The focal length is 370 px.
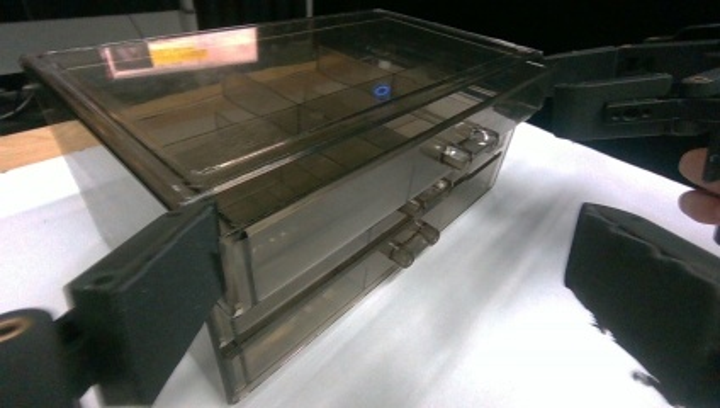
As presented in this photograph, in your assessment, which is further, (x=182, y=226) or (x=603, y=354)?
(x=603, y=354)

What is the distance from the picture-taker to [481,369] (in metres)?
0.173

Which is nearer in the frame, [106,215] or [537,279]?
[106,215]

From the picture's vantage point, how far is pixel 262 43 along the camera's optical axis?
218 mm

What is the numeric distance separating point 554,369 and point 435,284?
70mm

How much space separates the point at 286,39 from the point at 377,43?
2.97 inches

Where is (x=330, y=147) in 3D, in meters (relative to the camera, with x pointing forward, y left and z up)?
(0.117, 0.009, 0.018)

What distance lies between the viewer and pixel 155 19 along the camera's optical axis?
1432 millimetres

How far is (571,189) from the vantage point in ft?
0.990

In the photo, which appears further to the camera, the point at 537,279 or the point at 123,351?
the point at 537,279

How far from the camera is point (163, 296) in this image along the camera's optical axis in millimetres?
67

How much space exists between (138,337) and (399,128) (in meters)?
0.104

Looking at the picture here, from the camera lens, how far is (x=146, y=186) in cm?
8.3

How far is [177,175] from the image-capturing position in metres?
0.083

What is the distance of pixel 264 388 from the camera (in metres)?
0.156

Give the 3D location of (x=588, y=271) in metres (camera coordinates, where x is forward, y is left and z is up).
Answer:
(0.086, -0.054, -0.016)
